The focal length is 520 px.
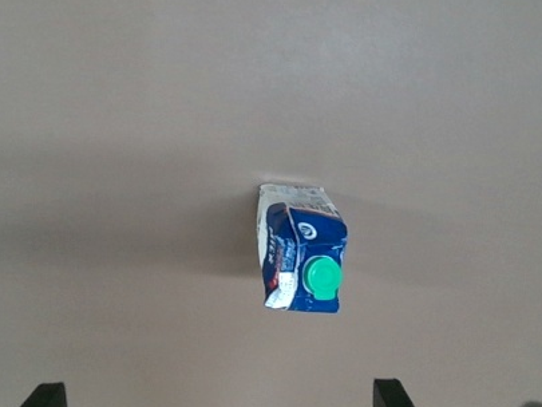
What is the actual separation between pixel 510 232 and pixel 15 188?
593 millimetres

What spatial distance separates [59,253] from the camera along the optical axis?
61.5 centimetres

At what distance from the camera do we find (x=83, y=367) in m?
0.65

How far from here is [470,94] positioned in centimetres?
59.4

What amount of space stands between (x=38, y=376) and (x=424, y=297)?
0.50 meters

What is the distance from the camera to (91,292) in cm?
62.8

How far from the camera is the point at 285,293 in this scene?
43.2 cm

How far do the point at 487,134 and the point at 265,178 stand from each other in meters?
0.26

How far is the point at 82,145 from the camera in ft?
1.92

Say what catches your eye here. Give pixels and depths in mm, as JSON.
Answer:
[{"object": "milk", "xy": [301, 252], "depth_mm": 429}]

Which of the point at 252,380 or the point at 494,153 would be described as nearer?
the point at 494,153

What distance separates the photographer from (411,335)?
661mm

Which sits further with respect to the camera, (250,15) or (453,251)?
(453,251)

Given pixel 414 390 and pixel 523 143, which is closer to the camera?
pixel 523 143

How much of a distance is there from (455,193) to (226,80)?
0.981 ft

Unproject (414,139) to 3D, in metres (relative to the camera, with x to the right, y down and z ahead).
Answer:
(0.165, -0.073, 0.603)

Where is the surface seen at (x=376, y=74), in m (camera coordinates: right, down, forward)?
(0.118, -0.145, 0.584)

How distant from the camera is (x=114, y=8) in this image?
0.56 meters
